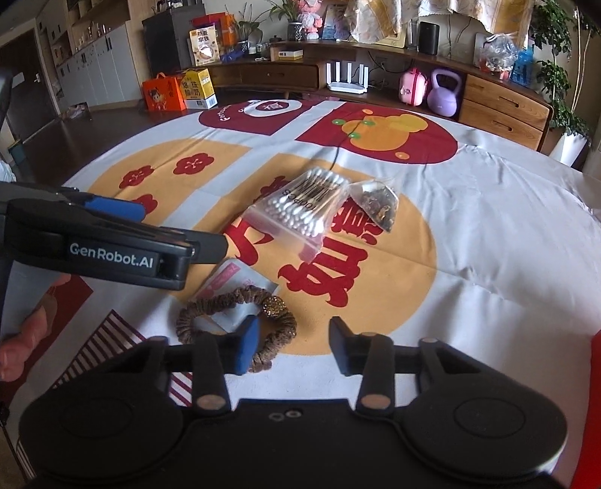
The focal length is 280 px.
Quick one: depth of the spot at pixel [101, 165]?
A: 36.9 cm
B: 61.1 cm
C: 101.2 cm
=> A
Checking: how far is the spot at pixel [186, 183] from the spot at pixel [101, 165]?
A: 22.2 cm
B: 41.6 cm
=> A
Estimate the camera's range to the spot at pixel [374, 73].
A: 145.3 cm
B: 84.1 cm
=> A
